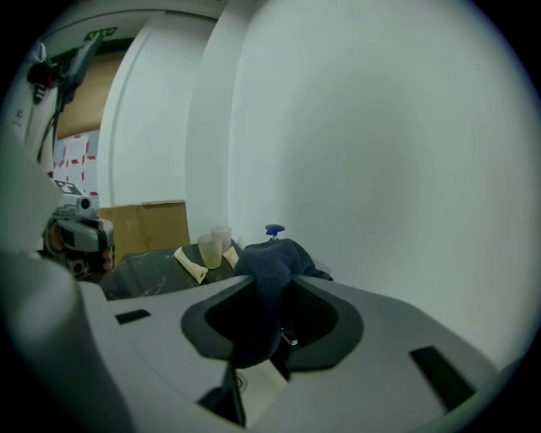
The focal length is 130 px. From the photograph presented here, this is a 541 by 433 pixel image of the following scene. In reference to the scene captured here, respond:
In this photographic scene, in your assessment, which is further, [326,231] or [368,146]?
[326,231]

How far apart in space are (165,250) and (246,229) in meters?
0.370

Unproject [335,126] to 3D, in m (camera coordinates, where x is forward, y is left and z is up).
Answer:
(0.177, -0.108, 0.145)

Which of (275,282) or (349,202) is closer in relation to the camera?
(275,282)

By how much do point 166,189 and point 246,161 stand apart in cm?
64.2

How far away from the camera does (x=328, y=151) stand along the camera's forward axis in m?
0.195

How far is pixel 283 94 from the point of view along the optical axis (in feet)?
0.842

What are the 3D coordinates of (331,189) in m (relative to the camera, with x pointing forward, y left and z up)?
(0.200, -0.103, 0.039)

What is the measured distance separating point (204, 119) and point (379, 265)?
2.508 feet

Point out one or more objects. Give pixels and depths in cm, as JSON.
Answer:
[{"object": "cloth", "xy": [274, 258], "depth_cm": 10.5}]

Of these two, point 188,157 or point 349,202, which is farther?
point 188,157

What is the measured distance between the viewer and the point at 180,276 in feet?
1.074

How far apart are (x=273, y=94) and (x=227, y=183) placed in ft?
1.427

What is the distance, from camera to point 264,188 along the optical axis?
360 millimetres

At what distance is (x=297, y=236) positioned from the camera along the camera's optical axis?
0.895ft

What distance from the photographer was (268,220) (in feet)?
1.170

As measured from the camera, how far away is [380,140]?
0.127m

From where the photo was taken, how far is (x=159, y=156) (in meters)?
0.627
